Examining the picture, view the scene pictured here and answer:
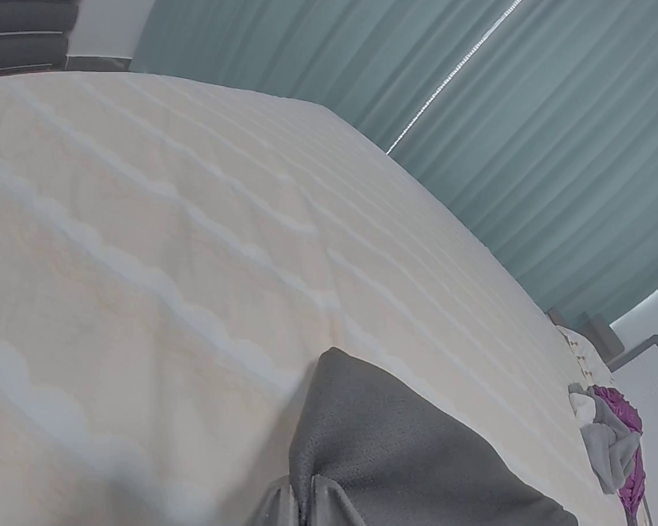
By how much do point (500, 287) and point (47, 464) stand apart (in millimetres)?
946

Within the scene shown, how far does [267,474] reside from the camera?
0.338ft

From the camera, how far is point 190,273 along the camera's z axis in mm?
160

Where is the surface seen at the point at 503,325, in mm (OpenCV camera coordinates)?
(330, 106, 518)

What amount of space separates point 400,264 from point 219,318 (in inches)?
10.42

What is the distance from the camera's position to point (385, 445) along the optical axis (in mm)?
125

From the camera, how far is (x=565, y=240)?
1422 millimetres

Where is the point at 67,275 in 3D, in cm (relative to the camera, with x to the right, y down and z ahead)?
(-11.8, 0.0, 10.9)

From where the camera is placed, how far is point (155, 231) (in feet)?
0.541

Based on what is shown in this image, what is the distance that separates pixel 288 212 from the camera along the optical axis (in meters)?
0.287

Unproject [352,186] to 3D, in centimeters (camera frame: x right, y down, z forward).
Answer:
(3.8, -12.6, 50.0)

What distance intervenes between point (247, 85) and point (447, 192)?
1181 millimetres

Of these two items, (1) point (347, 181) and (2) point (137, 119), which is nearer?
(2) point (137, 119)

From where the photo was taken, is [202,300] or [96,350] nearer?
[96,350]

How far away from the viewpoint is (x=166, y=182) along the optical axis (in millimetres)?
206

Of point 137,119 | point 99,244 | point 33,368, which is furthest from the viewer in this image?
point 137,119

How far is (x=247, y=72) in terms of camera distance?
149.5 centimetres

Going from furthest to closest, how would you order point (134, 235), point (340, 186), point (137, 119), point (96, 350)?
point (340, 186) → point (137, 119) → point (134, 235) → point (96, 350)

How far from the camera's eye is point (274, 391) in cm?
13.8

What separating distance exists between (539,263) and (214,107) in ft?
5.688

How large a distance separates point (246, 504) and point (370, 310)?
0.182 m

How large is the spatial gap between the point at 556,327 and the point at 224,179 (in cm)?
169.0

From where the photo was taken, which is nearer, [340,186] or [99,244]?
[99,244]
